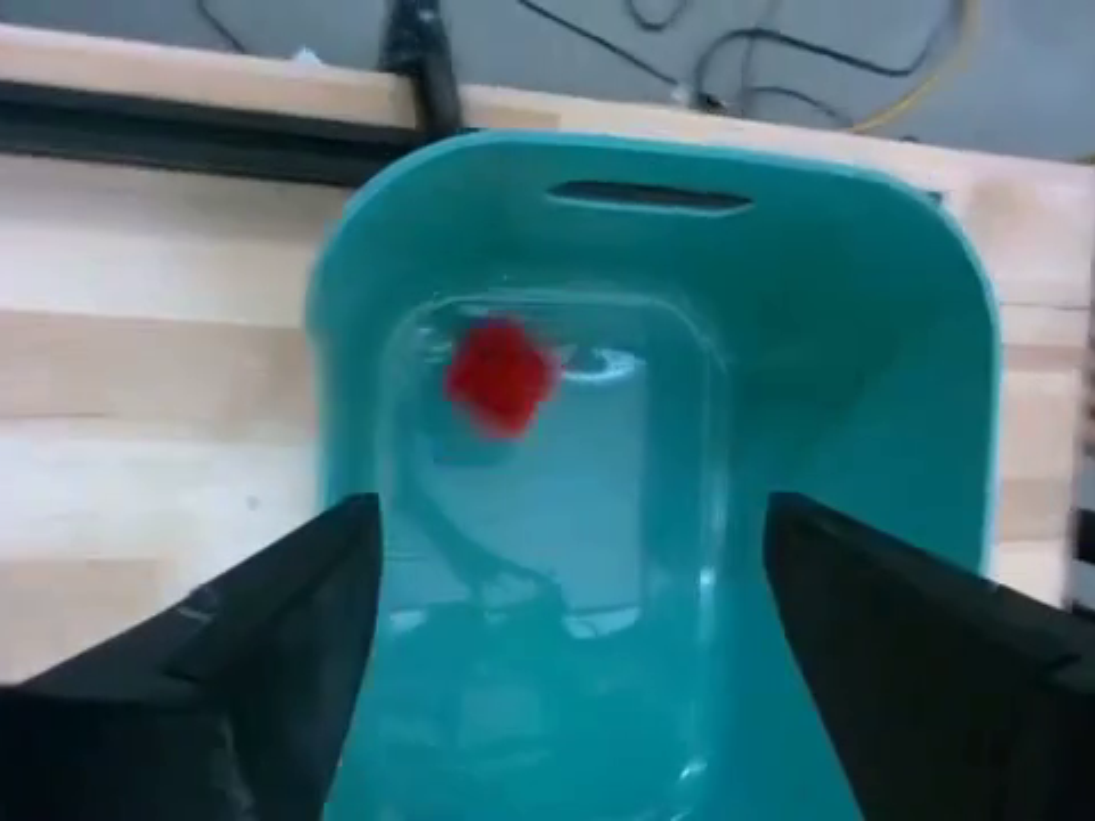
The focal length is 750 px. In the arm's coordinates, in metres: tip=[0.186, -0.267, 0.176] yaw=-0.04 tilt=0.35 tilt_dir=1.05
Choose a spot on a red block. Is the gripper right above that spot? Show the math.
Red block: at (496, 375)
Where the gripper would land: (472, 429)
Error right in the image ≈ 0.006 m
Error up in the image ≈ 0.021 m
Image right, in the arm's axes = (cos(yaw), sin(yaw)) = (cos(-0.04), sin(-0.04)) = (0.999, -0.040)
Image up, in the arm's axes = (-sin(yaw), cos(yaw)) = (0.040, 0.999)
Move = error right · image right + error up · image up = 0.006 · (0.999, -0.040) + 0.021 · (0.040, 0.999) = (0.007, 0.021) m
New position = tip + move = (0.186, -0.267) + (0.007, 0.021) = (0.193, -0.246) m
Length of the move = √(0.007² + 0.021²) = 0.022 m
Lined up (within 0.02 m)? 0.022 ≥ 0.02, so no
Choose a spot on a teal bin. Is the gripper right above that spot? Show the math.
Teal bin: at (890, 343)
Where the gripper would land: (472, 429)
Error right in the image ≈ 0.126 m
Error up in the image ≈ 0.032 m
Image right, in the arm's axes = (cos(yaw), sin(yaw)) = (cos(-0.04), sin(-0.04)) = (0.999, -0.040)
Image up, in the arm's axes = (-sin(yaw), cos(yaw)) = (0.040, 0.999)
Move = error right · image right + error up · image up = 0.126 · (0.999, -0.040) + 0.032 · (0.040, 0.999) = (0.127, 0.027) m
New position = tip + move = (0.186, -0.267) + (0.127, 0.027) = (0.313, -0.240) m
Length of the move = √(0.127² + 0.027²) = 0.130 m
Lined up (within 0.02 m)? 0.130 ≥ 0.02, so no
